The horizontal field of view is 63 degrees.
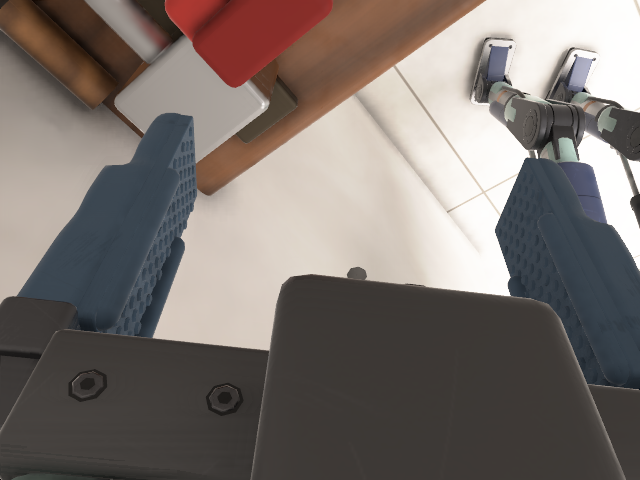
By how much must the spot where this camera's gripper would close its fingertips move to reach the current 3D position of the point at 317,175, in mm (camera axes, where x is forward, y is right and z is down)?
(707, -14, -88)

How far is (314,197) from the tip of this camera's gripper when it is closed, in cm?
65.7

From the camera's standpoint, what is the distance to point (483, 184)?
147.0 cm

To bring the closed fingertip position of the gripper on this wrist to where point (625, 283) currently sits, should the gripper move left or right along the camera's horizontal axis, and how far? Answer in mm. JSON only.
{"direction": "right", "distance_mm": 54}

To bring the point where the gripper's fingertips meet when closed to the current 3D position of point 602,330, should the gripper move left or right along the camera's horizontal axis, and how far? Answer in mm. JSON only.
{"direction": "right", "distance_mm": 44}

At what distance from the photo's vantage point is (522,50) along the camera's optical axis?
1.23m

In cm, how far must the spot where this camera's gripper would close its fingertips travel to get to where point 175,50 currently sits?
26.9

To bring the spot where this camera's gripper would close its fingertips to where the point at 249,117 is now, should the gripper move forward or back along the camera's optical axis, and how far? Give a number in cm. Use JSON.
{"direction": "forward", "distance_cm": 24.5}

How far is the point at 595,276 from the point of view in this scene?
0.367ft

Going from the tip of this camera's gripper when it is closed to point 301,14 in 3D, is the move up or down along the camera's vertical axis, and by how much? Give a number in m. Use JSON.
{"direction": "up", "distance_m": 0.084}

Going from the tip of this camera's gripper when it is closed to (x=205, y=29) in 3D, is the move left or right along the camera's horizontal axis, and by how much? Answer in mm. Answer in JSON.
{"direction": "left", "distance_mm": 65}

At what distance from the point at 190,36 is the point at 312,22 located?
62mm

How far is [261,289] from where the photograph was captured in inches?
22.70

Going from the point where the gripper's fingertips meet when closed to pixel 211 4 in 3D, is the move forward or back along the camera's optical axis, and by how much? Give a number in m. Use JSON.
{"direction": "forward", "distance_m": 0.087}

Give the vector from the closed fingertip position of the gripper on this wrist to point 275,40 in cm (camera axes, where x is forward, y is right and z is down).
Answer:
(9.0, -3.1, -7.6)

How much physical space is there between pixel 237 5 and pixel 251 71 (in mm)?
31

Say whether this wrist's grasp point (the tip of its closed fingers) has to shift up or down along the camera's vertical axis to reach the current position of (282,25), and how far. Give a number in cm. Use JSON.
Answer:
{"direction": "up", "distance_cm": 8.1}

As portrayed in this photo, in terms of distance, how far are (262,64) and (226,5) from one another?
0.03m

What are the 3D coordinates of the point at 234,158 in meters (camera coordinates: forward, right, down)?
(0.542, -0.089, -0.085)

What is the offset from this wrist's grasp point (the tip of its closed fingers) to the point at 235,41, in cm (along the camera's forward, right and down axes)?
(9.1, -5.1, -7.5)
